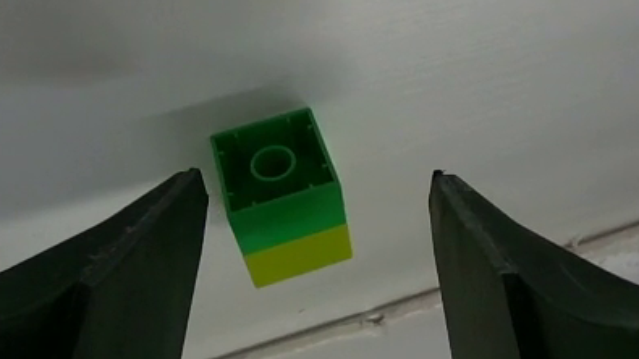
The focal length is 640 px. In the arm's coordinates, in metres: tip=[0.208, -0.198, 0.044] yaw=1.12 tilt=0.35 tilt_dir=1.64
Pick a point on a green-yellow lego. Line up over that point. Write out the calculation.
Green-yellow lego: at (282, 191)
Where the gripper would land: (274, 80)
Error right in the image ~ -0.004 m
Error up in the image ~ -0.021 m
Image right, in the arm's axes = (cos(yaw), sin(yaw)) = (cos(1.12), sin(1.12)) = (0.436, 0.900)
Image up, in the arm's axes = (-sin(yaw), cos(yaw)) = (-0.900, 0.436)
Move = error right * image right + error up * image up = -0.004 * (0.436, 0.900) + (-0.021) * (-0.900, 0.436) = (0.017, -0.013) m
Target = tip + move = (0.208, -0.198) + (0.017, -0.013) = (0.225, -0.211) m
Distance to move = sqrt(0.017**2 + (-0.013)**2) = 0.021 m
Lined up already (within 0.02 m)? 0.021 >= 0.02, so no
